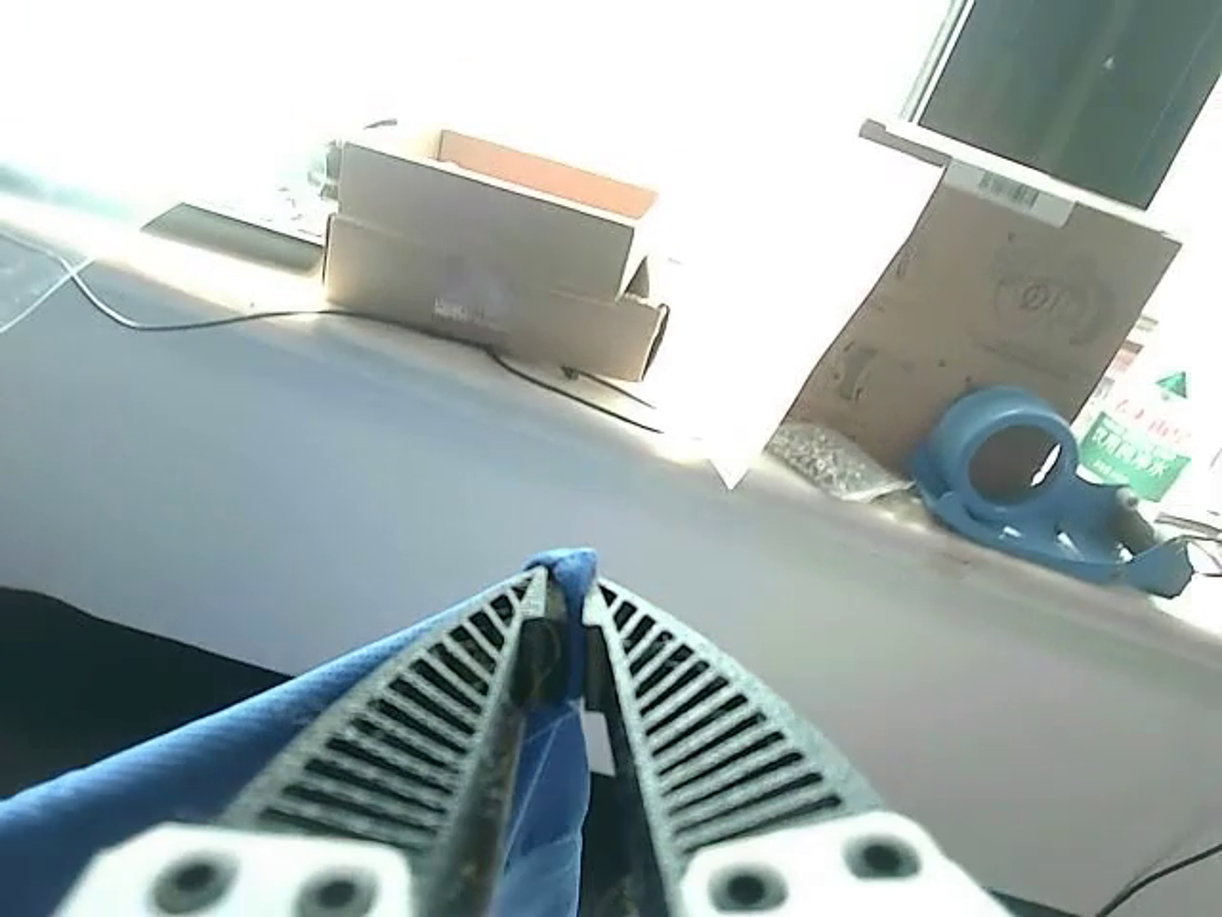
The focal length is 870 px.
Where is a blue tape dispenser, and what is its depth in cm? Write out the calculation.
Pixel: (1075, 526)
Edge pixels: (943, 414), (1119, 583)
Size in pixels = sqrt((1119 - 943)**2 + (583 - 414)**2) = 244 px
Physical size ~ 15.2 cm
Depth = focal length * physical size / size in pixels = 870 * 15.2 / 244 = 54.2 cm
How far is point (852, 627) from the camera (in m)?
0.561
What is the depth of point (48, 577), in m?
0.599
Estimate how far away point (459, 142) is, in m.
0.569
